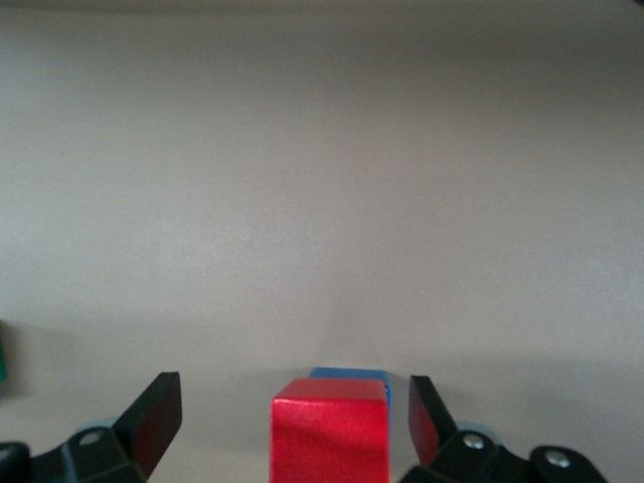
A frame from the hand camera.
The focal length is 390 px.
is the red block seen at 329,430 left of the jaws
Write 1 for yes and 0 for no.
0
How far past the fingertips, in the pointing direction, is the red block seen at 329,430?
Approximately 9 mm.
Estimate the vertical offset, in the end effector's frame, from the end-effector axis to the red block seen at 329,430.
Down: 27 mm.
